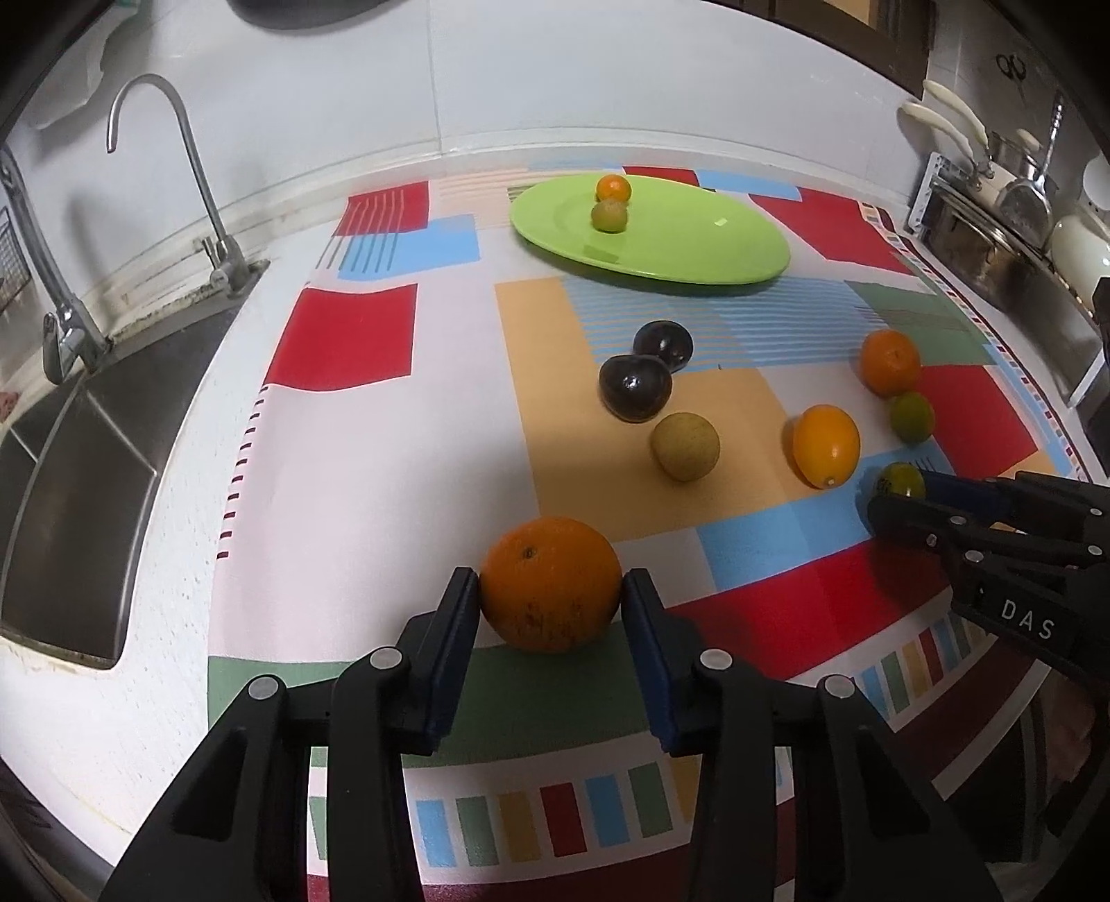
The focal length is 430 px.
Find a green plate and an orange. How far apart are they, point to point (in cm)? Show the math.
Green plate: at (684, 233), depth ≈ 29.4 cm
Orange: at (549, 581), depth ≈ 10.7 cm
Offset in the image plane ≈ 24.5 cm
Depth offset = 29.4 - 10.7 = 18.7 cm
Straight-line distance = √(offset in the image plane² + depth offset²) = √(24.5² + 18.7²) = 30.8 cm
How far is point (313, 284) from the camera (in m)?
0.241
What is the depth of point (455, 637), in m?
0.090
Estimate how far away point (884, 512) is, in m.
0.135
